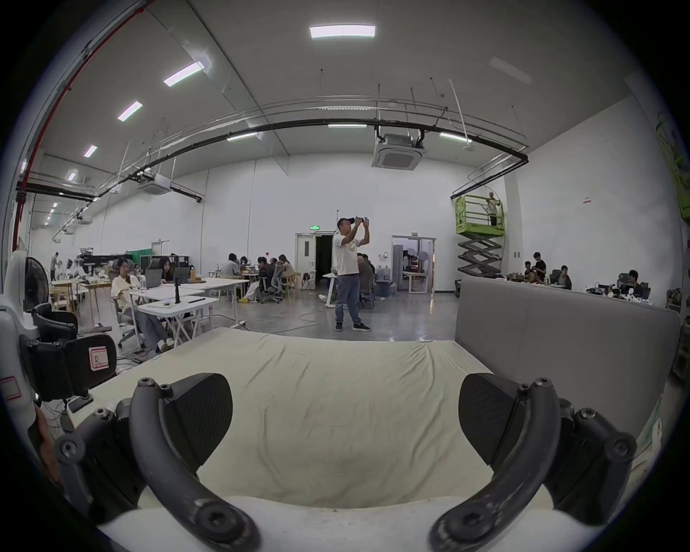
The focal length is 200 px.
> Distance of the spot at column 408, row 267 from the lens?
A. 7.4 metres
B. 4.4 metres
C. 1.5 metres
D. 2.6 metres
A
> Any idea how far the spot at column 401, row 288 is from the spot at column 403, row 224?
A. 2.4 metres
B. 4.1 metres
A
> Of the spot at column 401, row 288 and the spot at column 425, row 428, which is a longer way from the camera?
A. the spot at column 401, row 288
B. the spot at column 425, row 428
A
